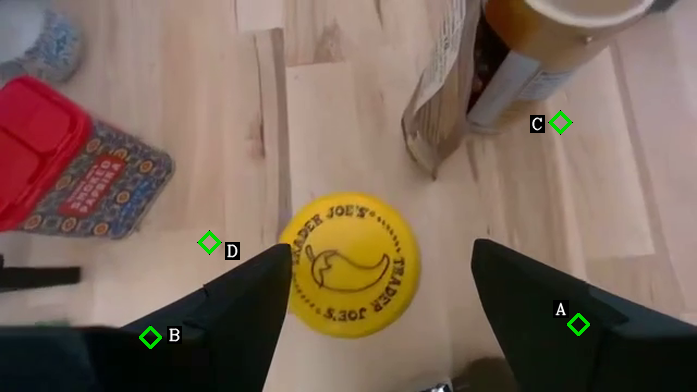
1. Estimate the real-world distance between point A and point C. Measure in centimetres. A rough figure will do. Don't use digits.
twenty-one centimetres
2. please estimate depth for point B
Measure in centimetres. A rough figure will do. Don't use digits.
five centimetres
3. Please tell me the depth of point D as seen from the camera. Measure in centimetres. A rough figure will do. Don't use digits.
twenty-two centimetres
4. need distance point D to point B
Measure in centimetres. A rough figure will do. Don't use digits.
nineteen centimetres
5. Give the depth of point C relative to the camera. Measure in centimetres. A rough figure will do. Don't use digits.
twenty-three centimetres
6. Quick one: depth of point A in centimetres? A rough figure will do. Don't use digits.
six centimetres
